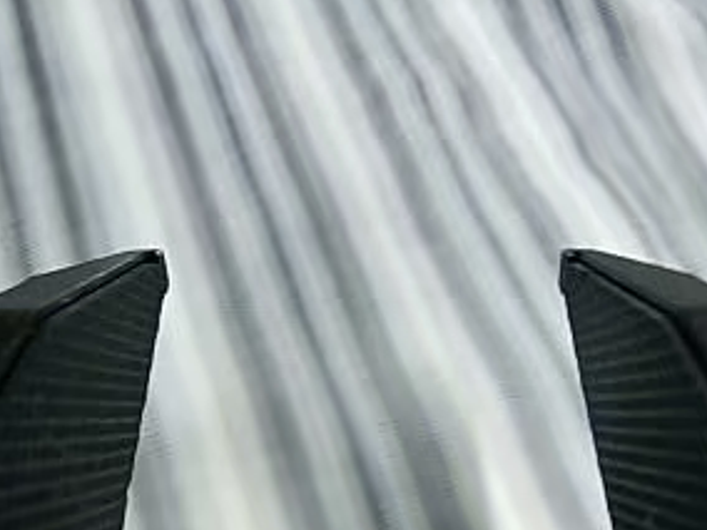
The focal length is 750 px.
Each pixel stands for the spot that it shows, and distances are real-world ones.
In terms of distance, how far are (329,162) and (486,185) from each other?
0.103 ft

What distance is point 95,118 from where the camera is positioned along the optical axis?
14.6 cm

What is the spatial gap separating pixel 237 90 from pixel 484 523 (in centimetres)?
9.3

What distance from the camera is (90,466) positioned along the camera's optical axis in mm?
82

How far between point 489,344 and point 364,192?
0.121 ft

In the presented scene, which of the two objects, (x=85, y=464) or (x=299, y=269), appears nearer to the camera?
(x=85, y=464)

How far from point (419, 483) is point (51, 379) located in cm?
6.7

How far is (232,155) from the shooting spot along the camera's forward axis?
5.69 inches

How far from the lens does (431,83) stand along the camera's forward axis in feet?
0.517

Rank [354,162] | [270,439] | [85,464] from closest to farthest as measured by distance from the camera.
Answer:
[85,464]
[270,439]
[354,162]

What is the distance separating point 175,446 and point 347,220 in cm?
5.0

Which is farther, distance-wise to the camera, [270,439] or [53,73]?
[53,73]

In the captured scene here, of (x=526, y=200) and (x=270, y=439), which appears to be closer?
(x=270, y=439)

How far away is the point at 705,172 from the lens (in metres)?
0.153

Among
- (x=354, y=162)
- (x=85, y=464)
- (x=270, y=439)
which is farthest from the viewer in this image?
(x=354, y=162)

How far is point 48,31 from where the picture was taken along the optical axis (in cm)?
15.3

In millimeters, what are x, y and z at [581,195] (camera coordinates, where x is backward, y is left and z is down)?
(-149, -45, -14)

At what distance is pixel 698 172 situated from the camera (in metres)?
0.153

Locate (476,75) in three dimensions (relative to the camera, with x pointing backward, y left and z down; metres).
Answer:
(-0.160, -0.027, -0.041)

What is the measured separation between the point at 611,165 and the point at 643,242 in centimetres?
1.8

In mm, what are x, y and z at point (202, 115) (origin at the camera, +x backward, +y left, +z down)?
(-148, 30, -29)

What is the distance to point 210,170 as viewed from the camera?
14.3cm

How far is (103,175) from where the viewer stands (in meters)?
0.141
